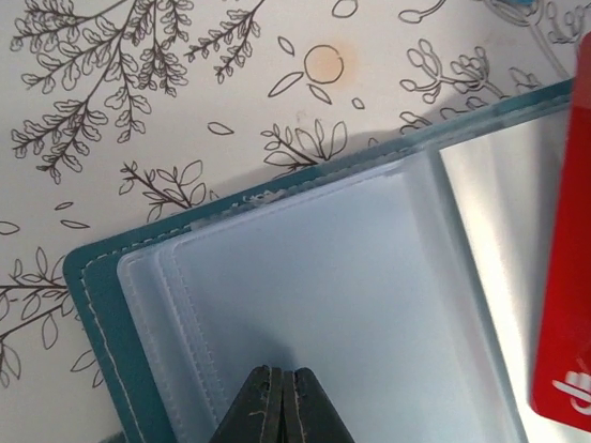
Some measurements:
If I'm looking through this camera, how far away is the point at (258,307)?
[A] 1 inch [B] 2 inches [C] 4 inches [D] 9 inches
[C]
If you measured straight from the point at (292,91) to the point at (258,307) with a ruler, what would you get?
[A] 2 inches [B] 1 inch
[A]
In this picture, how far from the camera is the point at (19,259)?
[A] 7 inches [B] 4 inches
[B]
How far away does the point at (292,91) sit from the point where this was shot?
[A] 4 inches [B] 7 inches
[A]
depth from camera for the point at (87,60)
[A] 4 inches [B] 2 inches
[A]
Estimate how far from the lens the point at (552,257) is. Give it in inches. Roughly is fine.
4 inches
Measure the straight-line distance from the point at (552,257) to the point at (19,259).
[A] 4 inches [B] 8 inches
[A]
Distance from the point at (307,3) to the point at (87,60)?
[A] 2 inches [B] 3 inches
[A]
